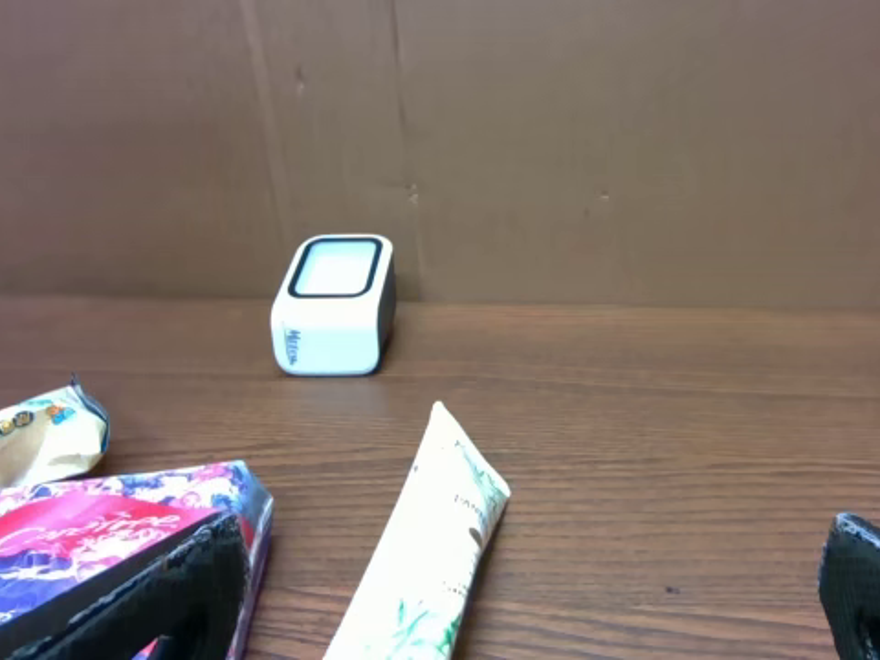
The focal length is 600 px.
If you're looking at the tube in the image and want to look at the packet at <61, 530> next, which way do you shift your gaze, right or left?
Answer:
left
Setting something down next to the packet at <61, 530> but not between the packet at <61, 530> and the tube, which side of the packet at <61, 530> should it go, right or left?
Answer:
left
